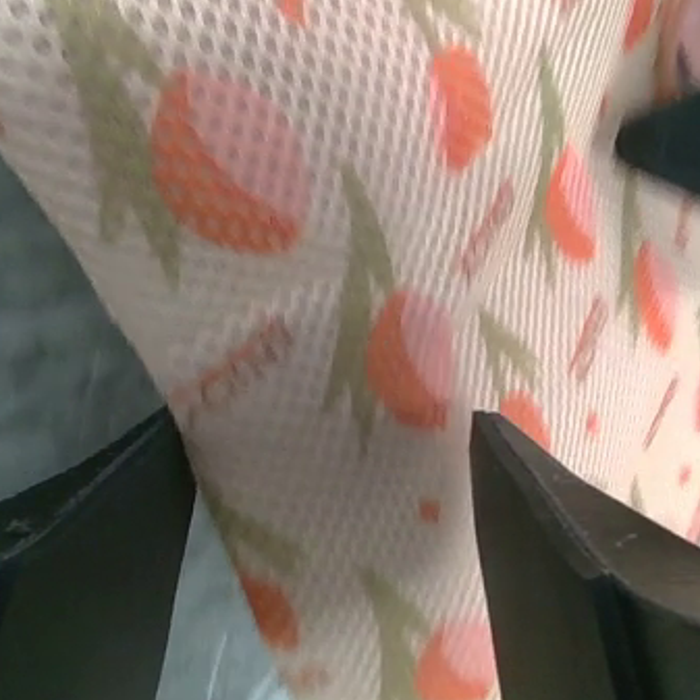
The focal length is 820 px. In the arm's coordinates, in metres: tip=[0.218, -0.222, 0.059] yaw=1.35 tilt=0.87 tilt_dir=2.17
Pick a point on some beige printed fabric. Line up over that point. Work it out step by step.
Beige printed fabric: pixel (310, 75)
Spot straight below the gripper: (332, 425)
Gap right in the picture ≈ -0.007 m
Gap up in the picture ≈ 0.062 m
Picture right, in the arm's axes = (cos(yaw), sin(yaw)) = (cos(1.35), sin(1.35)) = (0.219, 0.976)
Picture up, in the arm's axes = (-sin(yaw), cos(yaw)) = (-0.976, 0.219)
Move = gap right · picture right + gap up · picture up = -0.007 · (0.219, 0.976) + 0.062 · (-0.976, 0.219) = (-0.062, 0.007) m
Goal = tip + move = (0.218, -0.222) + (-0.062, 0.007) = (0.156, -0.215) m
Length of the move = √((-0.062)² + 0.007²) = 0.062 m
Already lined up (within 0.02 m)? 0.062 ≥ 0.02, so no
